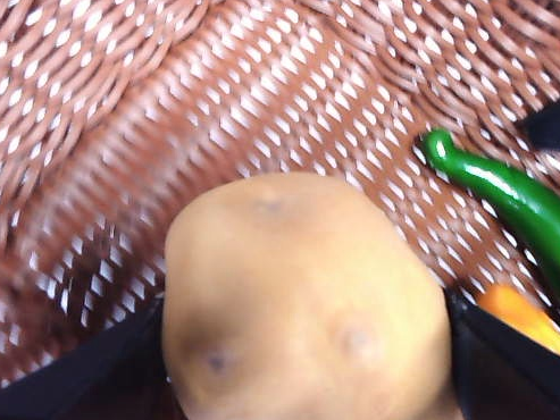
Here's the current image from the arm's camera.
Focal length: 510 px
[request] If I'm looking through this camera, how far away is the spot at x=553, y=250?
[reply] Its depth is about 18 centimeters.
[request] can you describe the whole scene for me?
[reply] a big tan potato sits between two dark gripper fingers, over a brown woven basket. off to the right there's a shiny green, pepper-like item and part of something orange.
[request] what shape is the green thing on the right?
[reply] long, slim and slightly curved
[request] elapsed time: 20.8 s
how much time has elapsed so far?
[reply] 20.8 seconds
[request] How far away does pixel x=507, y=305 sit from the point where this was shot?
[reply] I'd say 16 centimeters.
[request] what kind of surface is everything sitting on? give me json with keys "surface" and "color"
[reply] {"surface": "woven basket", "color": "reddish brown"}
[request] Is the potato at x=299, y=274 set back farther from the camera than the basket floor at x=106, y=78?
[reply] No.
